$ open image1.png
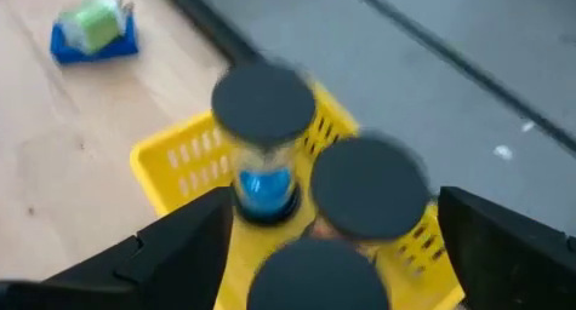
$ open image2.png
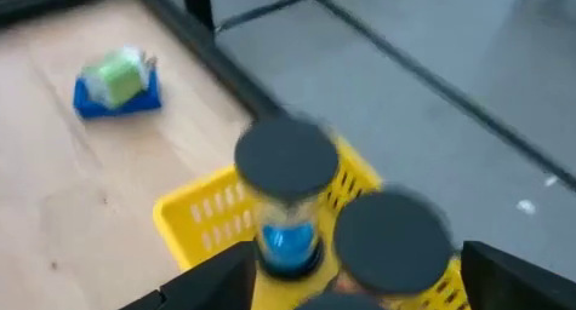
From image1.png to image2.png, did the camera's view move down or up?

up

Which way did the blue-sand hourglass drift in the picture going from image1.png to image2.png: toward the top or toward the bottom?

toward the bottom

